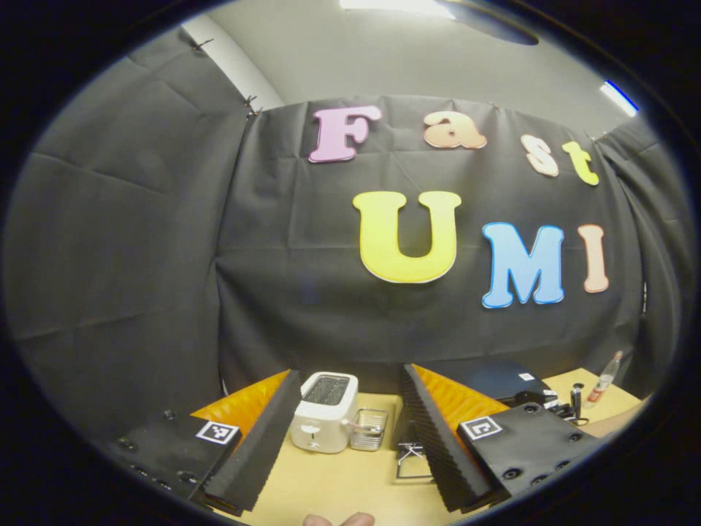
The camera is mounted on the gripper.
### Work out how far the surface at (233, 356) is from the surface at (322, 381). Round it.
about 44 cm

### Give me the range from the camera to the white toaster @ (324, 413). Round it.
about 38 cm

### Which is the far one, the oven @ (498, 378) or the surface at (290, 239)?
the surface at (290, 239)

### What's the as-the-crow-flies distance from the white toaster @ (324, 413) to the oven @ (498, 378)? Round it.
about 41 cm

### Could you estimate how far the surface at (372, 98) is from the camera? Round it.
about 80 cm

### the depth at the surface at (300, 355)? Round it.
about 72 cm

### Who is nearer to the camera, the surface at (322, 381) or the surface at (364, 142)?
the surface at (322, 381)

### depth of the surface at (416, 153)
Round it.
about 74 cm

